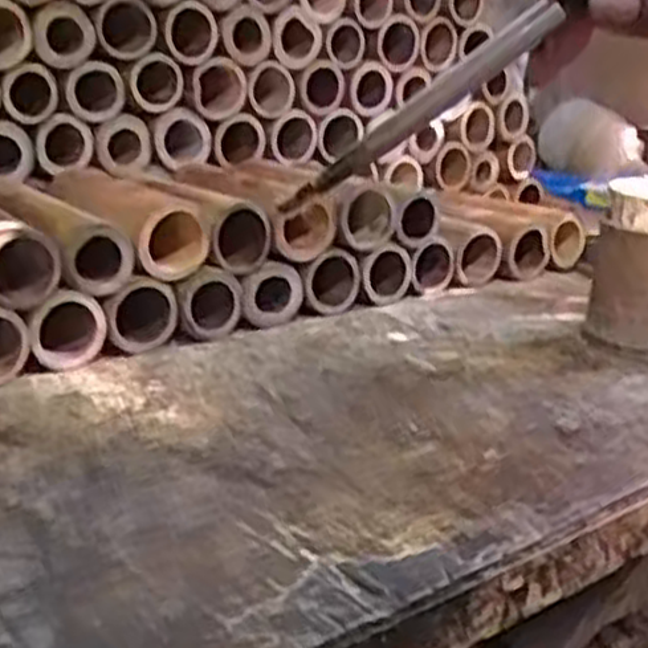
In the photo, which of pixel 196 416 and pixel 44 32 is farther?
pixel 44 32

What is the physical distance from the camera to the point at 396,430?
0.60 metres

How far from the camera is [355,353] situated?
726 mm

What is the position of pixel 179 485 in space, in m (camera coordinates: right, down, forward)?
(-0.079, 0.088, 0.533)

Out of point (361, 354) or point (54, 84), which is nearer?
point (361, 354)

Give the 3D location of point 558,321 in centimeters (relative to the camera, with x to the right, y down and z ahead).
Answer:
(19.2, -0.2, 80.9)

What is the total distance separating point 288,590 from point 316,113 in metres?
0.62

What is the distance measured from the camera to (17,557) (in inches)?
18.15

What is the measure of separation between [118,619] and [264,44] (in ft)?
2.04

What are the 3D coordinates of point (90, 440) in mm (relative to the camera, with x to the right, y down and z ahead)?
(-138, 69, 580)

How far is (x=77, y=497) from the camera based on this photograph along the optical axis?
0.52 metres

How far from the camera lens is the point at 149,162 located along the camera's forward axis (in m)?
0.87

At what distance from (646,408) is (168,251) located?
13.49 inches

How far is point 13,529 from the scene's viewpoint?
48.3cm

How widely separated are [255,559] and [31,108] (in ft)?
1.56

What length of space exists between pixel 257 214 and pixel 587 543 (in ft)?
1.14

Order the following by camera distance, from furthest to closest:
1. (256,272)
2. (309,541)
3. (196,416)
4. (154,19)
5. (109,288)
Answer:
1. (154,19)
2. (256,272)
3. (109,288)
4. (196,416)
5. (309,541)

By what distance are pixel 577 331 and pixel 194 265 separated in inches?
12.00

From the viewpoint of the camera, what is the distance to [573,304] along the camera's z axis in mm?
846

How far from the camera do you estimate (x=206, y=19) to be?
34.16 inches

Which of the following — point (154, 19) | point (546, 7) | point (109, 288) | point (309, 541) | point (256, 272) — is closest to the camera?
point (546, 7)

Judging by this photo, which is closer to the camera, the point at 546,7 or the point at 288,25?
the point at 546,7

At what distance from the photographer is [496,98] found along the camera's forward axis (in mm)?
1111
